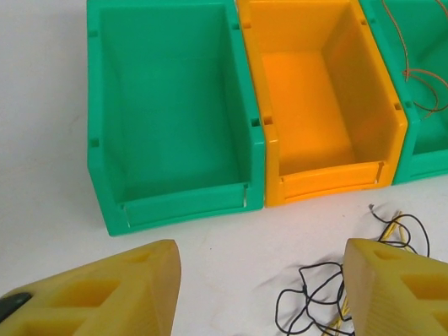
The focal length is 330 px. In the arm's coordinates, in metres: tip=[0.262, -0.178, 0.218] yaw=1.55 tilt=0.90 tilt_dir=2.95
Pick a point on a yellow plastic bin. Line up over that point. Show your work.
Yellow plastic bin: pixel (333, 116)
Spot straight below the gripper: (211, 275)
Error right in the image ≈ 0.119 m
Error up in the image ≈ 0.154 m
Image right, in the arm's axes = (cos(yaw), sin(yaw)) = (cos(1.55), sin(1.55)) = (0.021, 1.000)
Image up, in the arm's axes = (-sin(yaw), cos(yaw)) = (-1.000, 0.021)
Move = error right × image right + error up × image up = 0.119 × (0.021, 1.000) + 0.154 × (-1.000, 0.021) = (-0.152, 0.122) m
New position = tip + move = (0.262, -0.178) + (-0.152, 0.122) = (0.110, -0.056) m
Length of the move = √((-0.152)² + 0.122²) = 0.195 m
Lined up before moving (within 0.02 m)? 0.195 ≥ 0.02, so no
